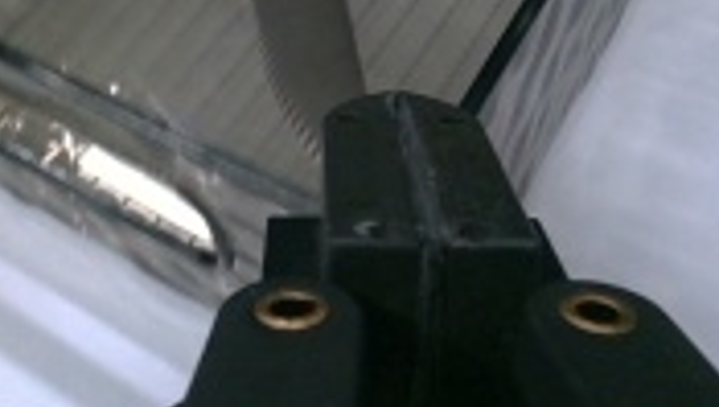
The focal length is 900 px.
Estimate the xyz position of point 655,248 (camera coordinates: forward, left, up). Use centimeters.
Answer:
(20.2, -6.4, -0.9)

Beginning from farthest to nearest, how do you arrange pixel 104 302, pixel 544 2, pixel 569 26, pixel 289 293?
1. pixel 104 302
2. pixel 569 26
3. pixel 544 2
4. pixel 289 293

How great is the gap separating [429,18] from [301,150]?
54mm

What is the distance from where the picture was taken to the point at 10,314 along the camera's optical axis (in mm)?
199

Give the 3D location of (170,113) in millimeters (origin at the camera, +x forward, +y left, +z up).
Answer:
(226, 49, 23)

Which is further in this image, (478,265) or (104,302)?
(104,302)

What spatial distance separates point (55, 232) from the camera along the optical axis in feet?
0.685

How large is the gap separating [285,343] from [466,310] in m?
0.018

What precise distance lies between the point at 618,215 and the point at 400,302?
141mm

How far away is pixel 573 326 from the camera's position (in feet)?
0.230

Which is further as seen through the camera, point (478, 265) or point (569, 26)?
point (569, 26)

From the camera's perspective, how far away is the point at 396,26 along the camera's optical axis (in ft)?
0.782

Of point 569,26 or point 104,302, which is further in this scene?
point 104,302

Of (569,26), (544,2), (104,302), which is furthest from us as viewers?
(104,302)

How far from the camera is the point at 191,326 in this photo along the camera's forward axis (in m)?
0.195

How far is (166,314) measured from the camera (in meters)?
0.196

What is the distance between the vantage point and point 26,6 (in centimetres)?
24.9

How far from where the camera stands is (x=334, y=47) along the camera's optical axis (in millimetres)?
235

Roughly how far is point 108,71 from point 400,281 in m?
0.178

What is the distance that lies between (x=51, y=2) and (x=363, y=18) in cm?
9.2

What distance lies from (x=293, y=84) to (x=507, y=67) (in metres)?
0.116

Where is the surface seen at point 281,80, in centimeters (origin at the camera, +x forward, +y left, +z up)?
(22.9, 2.0, 3.2)

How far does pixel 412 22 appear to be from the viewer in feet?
0.785
